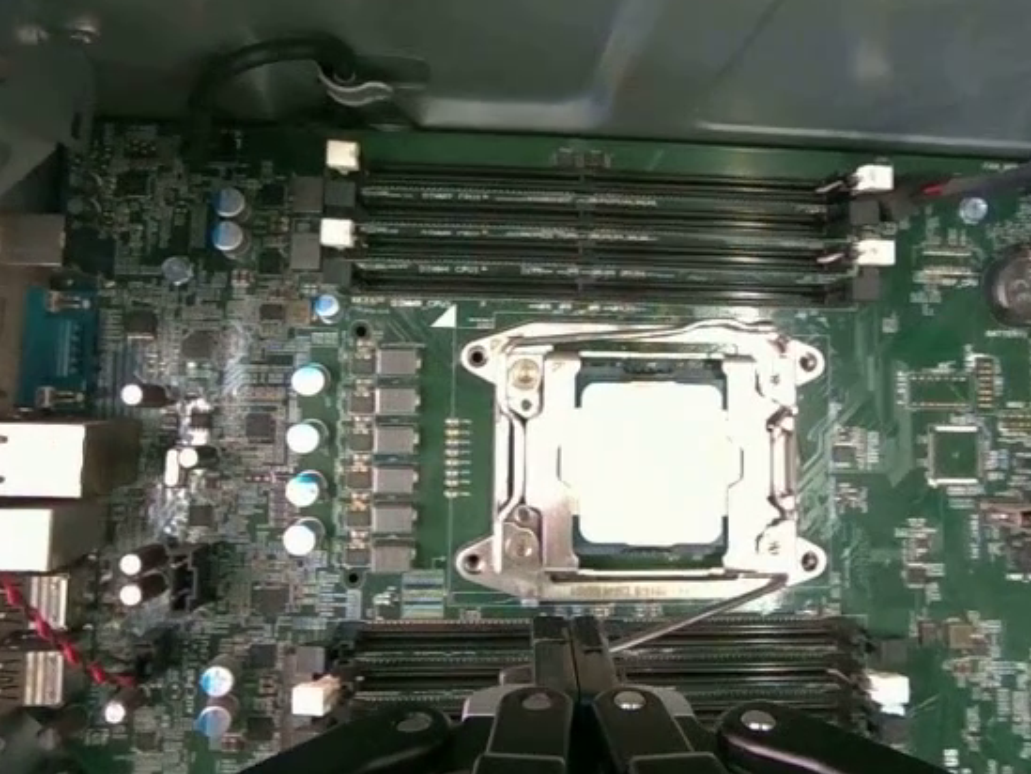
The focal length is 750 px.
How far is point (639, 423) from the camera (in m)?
0.199
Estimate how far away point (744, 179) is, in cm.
21.3
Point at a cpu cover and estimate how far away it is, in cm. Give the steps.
Position in the image: (538, 455)
Edge pixels: (494, 464), (795, 458)
Size in the image = sqrt((795 - 494)**2 + (464 - 458)**2) = 301 px
Actual size ~ 8.3 cm
Distance = focal length * actual size / size in the image = 750 * 8.3 / 301 = 20.7 cm
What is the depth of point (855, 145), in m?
0.216
